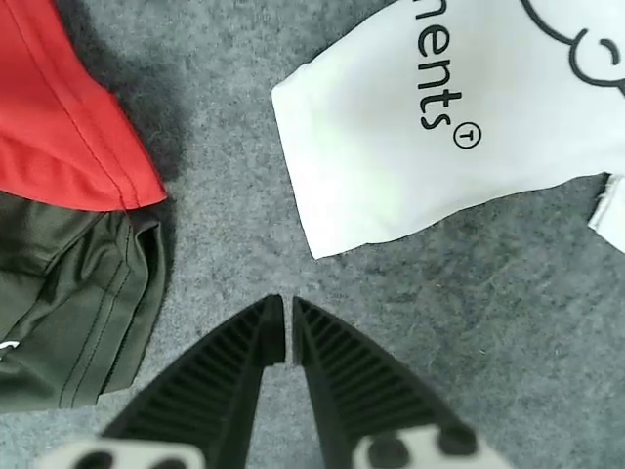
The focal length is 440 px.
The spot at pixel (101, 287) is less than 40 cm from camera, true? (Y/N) Y
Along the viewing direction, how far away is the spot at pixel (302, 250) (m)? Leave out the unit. 0.232
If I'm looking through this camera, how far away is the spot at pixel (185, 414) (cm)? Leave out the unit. 8.5
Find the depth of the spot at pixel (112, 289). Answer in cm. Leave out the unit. 22.9
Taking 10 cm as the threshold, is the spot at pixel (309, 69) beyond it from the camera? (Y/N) Y
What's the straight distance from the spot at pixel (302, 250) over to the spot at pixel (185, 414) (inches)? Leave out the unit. 5.9
